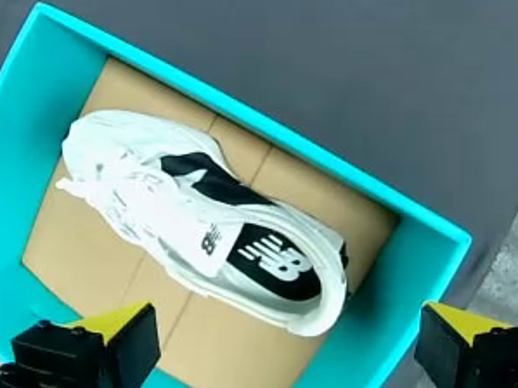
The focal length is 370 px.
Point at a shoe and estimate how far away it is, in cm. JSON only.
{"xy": [156, 177], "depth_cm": 26.2}
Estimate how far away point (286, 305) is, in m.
0.28
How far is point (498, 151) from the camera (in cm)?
35.8
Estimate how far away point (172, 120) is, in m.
0.35
